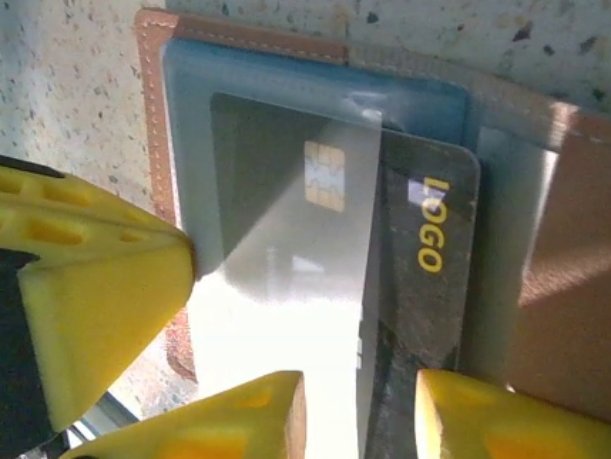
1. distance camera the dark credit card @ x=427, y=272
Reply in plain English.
Around 0.083 m.
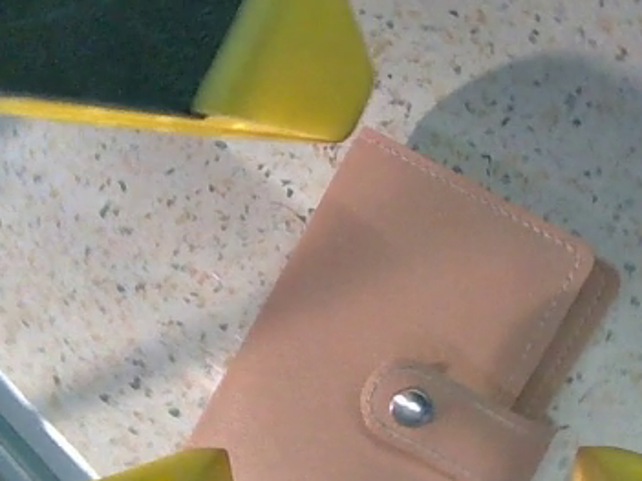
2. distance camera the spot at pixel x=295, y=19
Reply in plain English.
Around 0.110 m.
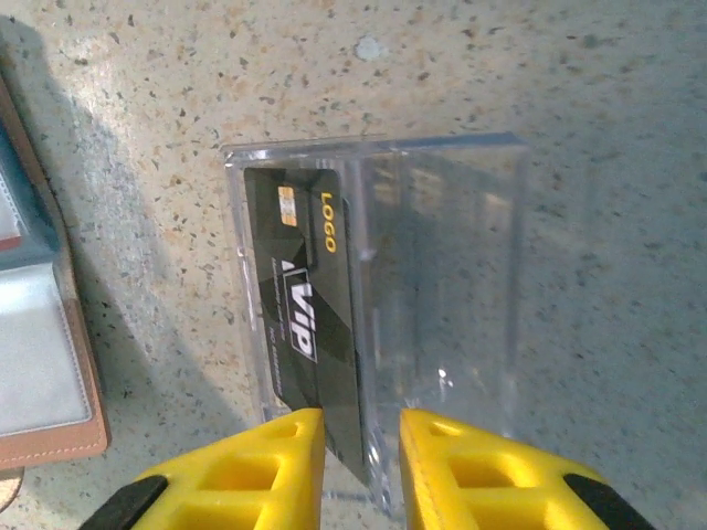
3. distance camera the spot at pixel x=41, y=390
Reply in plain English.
Around 0.157 m.
